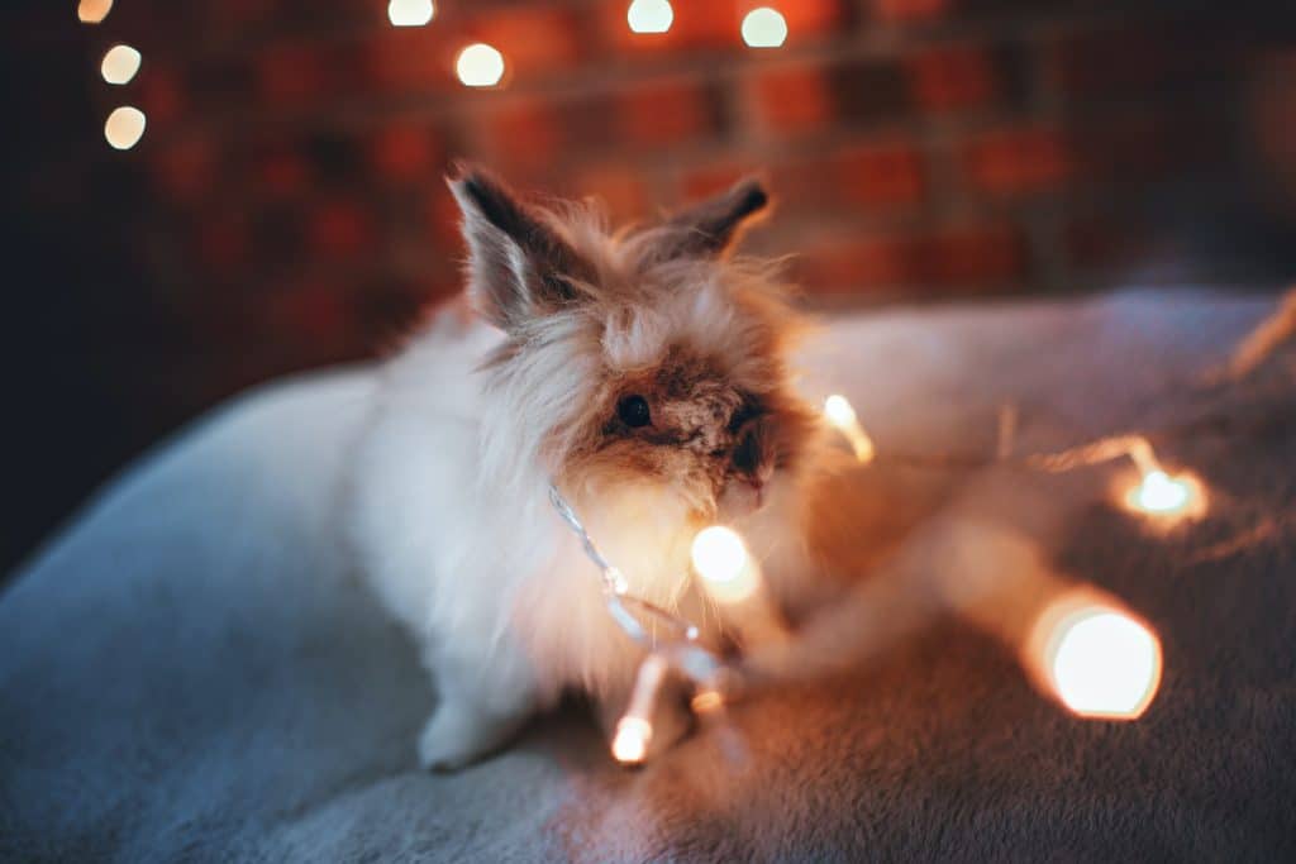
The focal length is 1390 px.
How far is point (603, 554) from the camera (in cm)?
51.3
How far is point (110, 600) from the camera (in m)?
0.640
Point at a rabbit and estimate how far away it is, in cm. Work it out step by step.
Position in the image: (590, 425)
Opposite edges: (419, 757), (746, 181)
Size in the image = sqrt((746 - 419)^2 + (757 - 181)^2) = 662 px
True size: about 25.0 cm
Distance from the camera = focal length * true size / size in the image = 1390 * 25.0 / 662 = 52.5 cm
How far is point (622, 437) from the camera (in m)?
0.507
